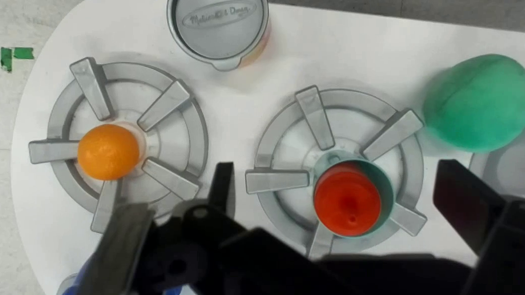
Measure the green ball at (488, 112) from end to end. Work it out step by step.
Actual size ≈ 6.4 cm
Edge pixels: (450, 68), (512, 141)
Size in pixels = √((512 − 450)² + (141 − 68)²) = 96 px
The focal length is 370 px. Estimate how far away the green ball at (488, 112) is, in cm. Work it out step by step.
Distance from the camera = focal length × actual size / size in pixels = 370 × 6.4 / 96 = 24.7 cm
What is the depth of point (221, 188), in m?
0.130
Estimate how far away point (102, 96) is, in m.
0.288
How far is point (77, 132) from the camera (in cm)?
31.3
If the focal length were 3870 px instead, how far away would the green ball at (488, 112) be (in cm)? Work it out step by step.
Distance from the camera = focal length × actual size / size in pixels = 3870 × 6.4 / 96 = 258.0 cm
